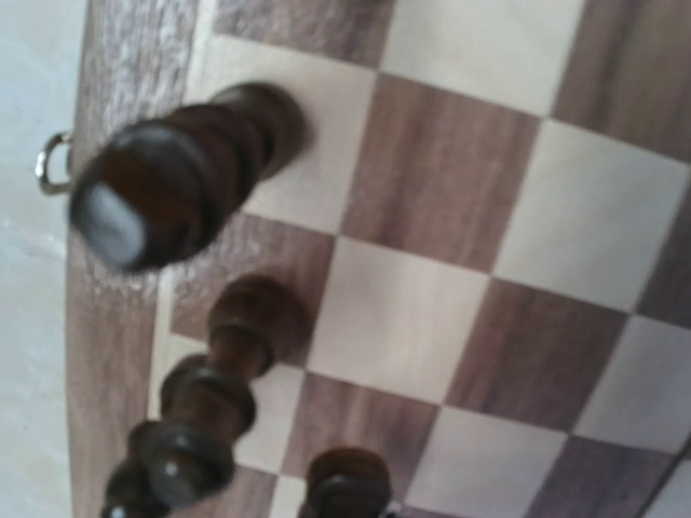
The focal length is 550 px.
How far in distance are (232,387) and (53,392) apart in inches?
4.28

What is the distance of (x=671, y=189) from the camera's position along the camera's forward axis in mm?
91

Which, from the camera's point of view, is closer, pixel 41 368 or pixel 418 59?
pixel 418 59

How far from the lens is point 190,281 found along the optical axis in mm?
108

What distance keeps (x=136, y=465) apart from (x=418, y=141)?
7.2 cm

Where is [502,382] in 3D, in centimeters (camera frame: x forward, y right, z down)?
(10.9, 3.3, 2.5)

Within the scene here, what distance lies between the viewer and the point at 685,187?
91mm

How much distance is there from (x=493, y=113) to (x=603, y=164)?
0.072 ft

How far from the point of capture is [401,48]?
8.9 centimetres

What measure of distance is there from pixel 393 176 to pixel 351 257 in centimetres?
1.7

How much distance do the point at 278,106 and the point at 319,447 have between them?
75mm

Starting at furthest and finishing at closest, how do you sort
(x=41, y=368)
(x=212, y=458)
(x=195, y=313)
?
(x=41, y=368), (x=195, y=313), (x=212, y=458)

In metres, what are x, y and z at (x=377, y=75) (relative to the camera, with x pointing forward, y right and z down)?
(0.091, 0.006, -0.031)

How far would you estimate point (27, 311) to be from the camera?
14.5 centimetres

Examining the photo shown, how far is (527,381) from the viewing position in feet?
0.355

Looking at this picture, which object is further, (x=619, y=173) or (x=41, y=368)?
(x=41, y=368)

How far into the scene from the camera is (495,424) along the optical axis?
11.3cm

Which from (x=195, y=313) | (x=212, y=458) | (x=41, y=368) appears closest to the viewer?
(x=212, y=458)

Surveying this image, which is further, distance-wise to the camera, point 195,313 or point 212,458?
point 195,313

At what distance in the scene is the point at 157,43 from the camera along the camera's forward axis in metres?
0.092

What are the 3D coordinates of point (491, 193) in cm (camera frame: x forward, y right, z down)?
(9.6, 2.7, -1.2)

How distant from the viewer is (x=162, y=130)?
0.053 m

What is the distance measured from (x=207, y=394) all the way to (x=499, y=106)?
0.066 meters
